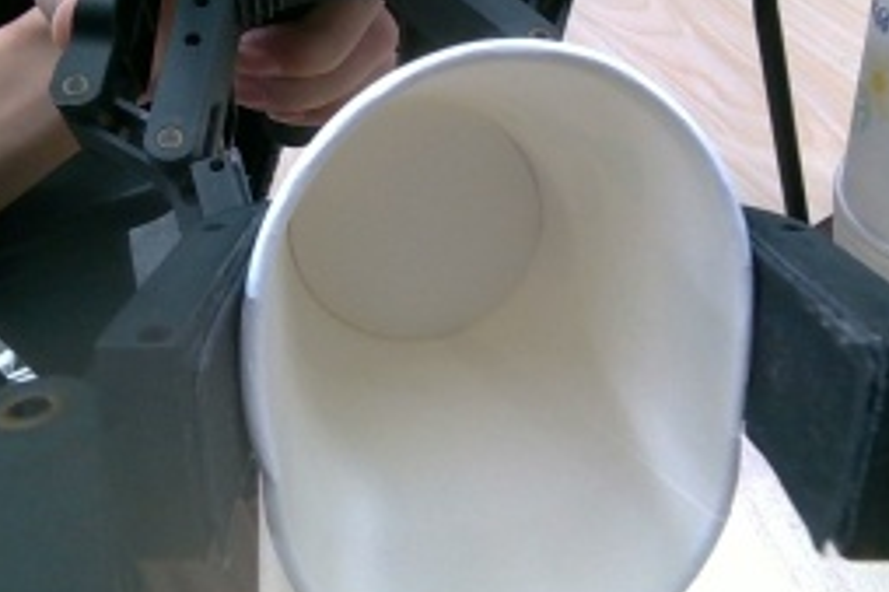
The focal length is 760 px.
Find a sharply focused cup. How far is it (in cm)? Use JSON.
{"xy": [495, 338], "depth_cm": 14.3}
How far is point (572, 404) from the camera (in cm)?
11.6
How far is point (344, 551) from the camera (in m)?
0.088
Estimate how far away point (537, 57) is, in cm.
8.2
